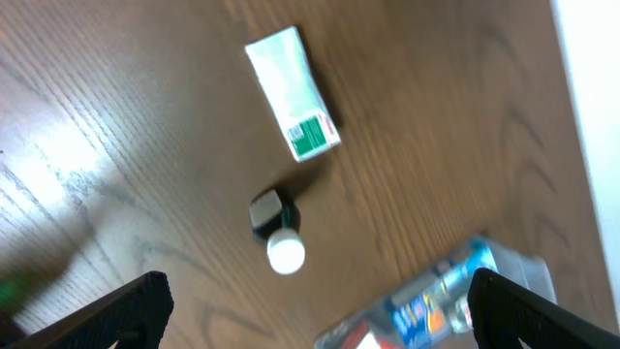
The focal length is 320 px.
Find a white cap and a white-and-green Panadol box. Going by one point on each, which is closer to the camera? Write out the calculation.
White cap: at (285, 245), depth ≈ 26.2 cm
White-and-green Panadol box: at (276, 52), depth ≈ 29.5 cm
Comparison: 26.2 < 29.5
Closer: white cap
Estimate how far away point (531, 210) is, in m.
0.488
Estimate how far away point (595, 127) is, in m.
0.441
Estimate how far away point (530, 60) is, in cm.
40.6
